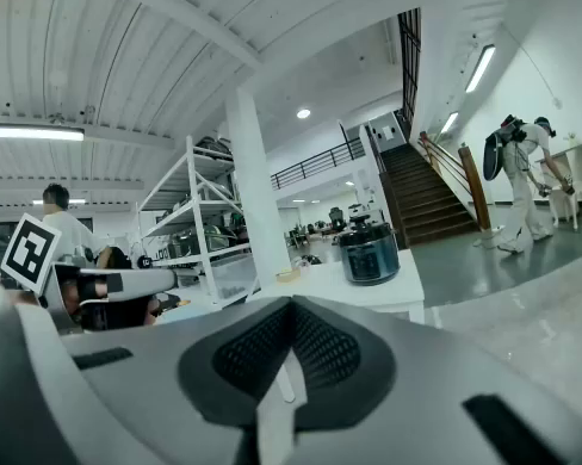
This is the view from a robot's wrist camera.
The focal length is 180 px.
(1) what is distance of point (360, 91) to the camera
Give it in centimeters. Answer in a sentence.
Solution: Looking through the camera, point (360, 91) is about 529.7 centimeters away.
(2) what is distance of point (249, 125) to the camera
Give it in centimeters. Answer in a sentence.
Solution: Looking through the camera, point (249, 125) is about 157.9 centimeters away.
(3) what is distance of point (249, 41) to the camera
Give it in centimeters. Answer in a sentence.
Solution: Looking through the camera, point (249, 41) is about 112.2 centimeters away.
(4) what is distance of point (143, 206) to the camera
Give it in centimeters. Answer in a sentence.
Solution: Looking through the camera, point (143, 206) is about 214.8 centimeters away.
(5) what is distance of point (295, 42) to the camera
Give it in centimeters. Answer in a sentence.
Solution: Looking through the camera, point (295, 42) is about 107.4 centimeters away.
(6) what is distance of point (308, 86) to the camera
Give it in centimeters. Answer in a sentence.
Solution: Looking through the camera, point (308, 86) is about 502.8 centimeters away.
